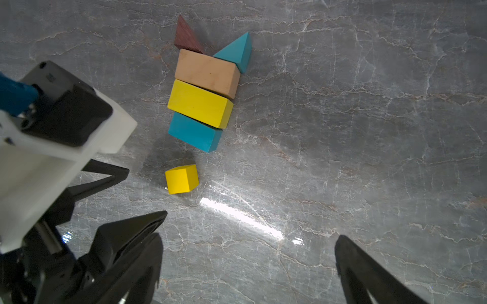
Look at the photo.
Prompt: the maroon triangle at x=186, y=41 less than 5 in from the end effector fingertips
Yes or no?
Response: No.

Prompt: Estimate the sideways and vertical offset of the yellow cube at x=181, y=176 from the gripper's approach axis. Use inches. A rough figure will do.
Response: 3 in left, 1 in down.

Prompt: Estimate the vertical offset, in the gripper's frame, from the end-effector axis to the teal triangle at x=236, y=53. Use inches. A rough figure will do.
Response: 4 in up.

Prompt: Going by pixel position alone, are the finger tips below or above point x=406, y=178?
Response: Below.

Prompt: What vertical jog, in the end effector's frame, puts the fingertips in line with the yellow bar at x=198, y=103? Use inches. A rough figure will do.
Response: 2 in up.

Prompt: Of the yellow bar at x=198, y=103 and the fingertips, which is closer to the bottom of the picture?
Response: The fingertips.

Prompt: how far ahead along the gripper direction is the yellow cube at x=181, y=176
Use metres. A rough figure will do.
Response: 0.09 m.

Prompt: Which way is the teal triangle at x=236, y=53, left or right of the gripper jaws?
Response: Left.

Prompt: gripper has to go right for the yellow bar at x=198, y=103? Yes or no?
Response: No.

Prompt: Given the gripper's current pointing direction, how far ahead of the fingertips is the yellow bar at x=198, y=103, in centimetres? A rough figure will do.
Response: 11 cm.

